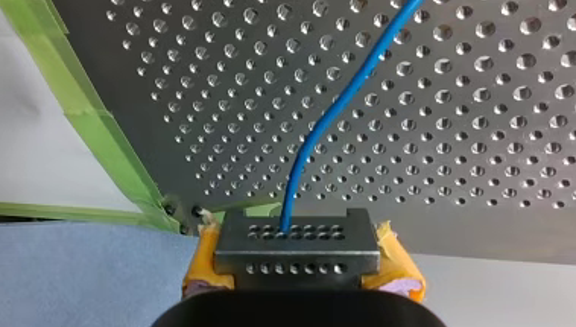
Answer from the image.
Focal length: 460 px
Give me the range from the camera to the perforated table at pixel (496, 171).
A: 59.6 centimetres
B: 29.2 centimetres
B: 29.2 centimetres
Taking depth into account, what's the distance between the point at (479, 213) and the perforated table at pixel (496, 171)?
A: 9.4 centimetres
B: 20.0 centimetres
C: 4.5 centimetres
C: 4.5 centimetres
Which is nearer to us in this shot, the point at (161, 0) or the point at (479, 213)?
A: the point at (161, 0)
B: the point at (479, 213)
A: the point at (161, 0)
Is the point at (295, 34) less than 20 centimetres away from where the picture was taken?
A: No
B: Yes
A: No
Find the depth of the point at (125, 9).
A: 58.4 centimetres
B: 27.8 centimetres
B: 27.8 centimetres
